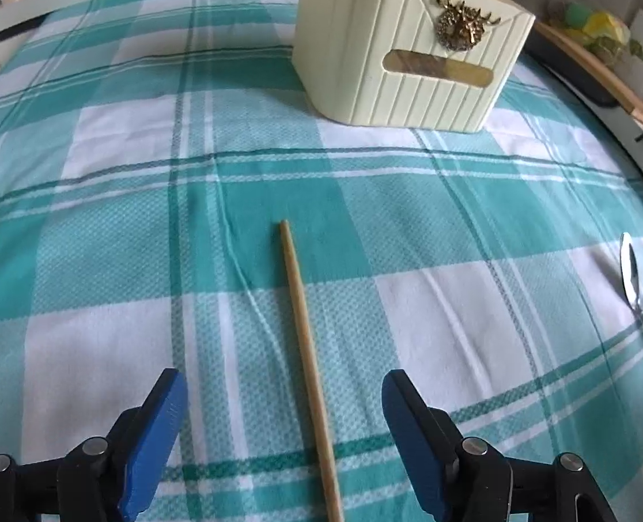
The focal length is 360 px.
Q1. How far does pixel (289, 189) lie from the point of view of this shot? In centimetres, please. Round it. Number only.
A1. 20

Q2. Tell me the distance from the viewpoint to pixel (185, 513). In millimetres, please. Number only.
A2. 103

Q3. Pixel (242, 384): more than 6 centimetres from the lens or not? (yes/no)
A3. Yes

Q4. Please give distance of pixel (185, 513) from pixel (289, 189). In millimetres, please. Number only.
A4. 172

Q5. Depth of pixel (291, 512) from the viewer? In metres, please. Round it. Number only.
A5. 0.11

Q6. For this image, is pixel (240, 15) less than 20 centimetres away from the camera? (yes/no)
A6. No

